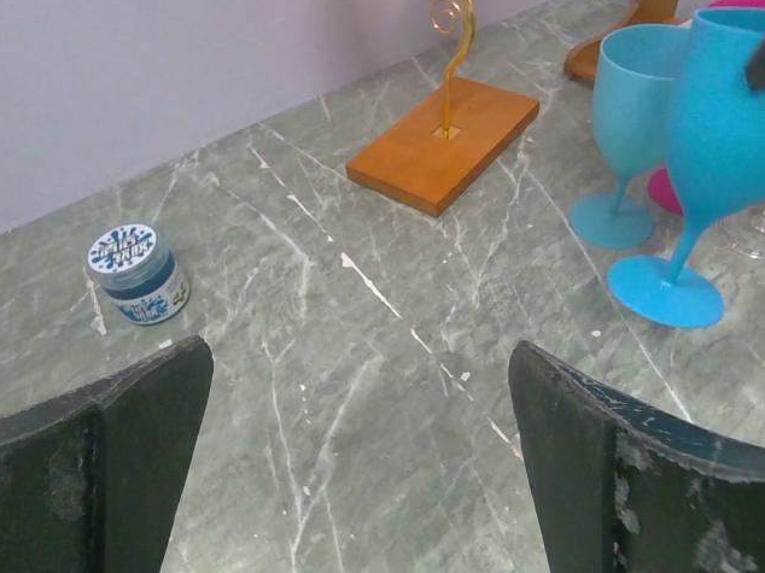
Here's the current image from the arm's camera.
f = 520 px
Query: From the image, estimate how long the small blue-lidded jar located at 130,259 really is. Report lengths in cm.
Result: about 8.9 cm
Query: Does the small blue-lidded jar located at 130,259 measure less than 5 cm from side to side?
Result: no
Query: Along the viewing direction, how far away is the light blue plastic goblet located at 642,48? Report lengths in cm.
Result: about 40.2 cm
